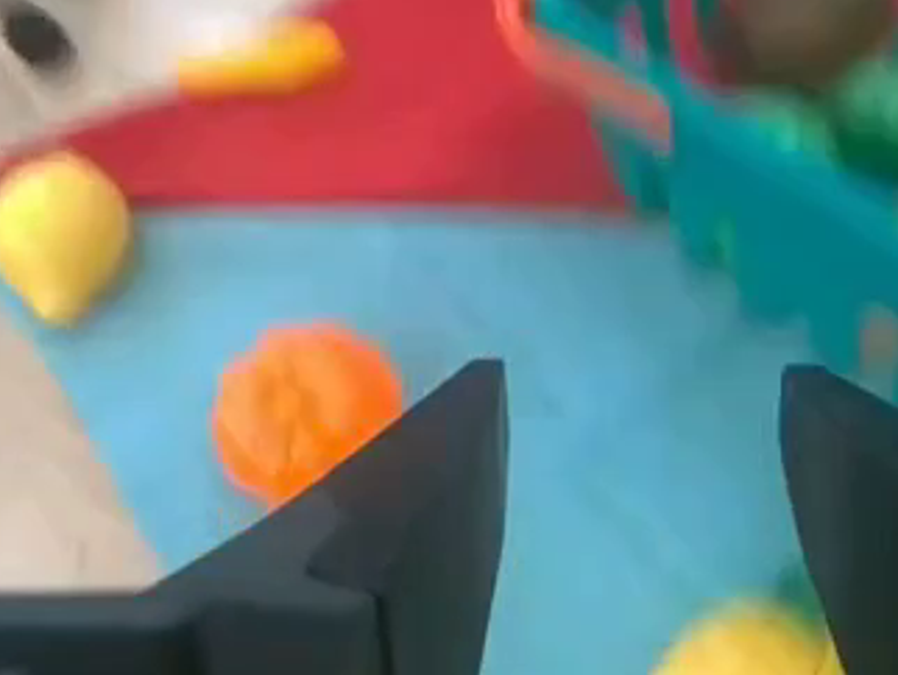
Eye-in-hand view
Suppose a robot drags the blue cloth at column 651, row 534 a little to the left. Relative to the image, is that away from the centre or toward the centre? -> Toward the centre
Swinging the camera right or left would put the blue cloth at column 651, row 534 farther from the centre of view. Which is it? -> Left
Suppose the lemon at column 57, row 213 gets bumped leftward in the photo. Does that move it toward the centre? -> No
